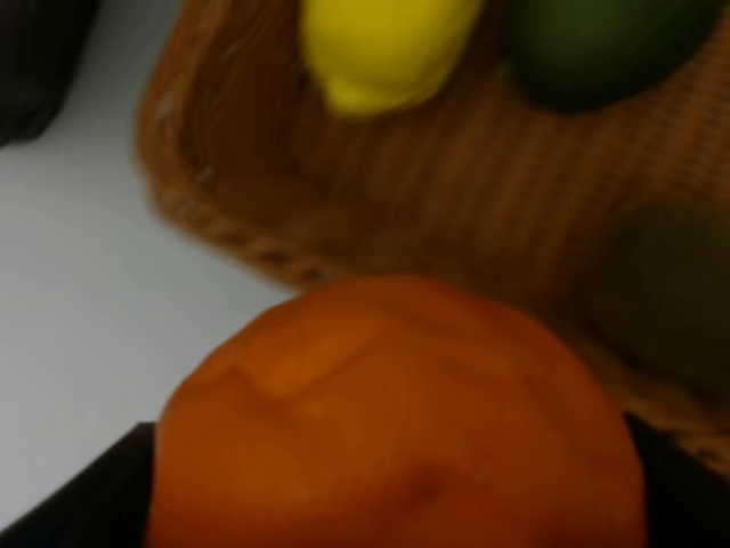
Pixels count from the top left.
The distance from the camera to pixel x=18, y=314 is 28.2 cm.
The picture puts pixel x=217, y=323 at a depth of 28.4 cm.
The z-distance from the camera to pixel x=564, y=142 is 28.8 cm.
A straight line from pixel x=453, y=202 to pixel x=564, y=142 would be 5.2 cm long.
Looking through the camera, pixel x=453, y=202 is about 28.6 cm away.
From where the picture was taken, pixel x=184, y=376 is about 28.2 cm away.
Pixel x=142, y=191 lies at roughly 28.5 cm from the camera.
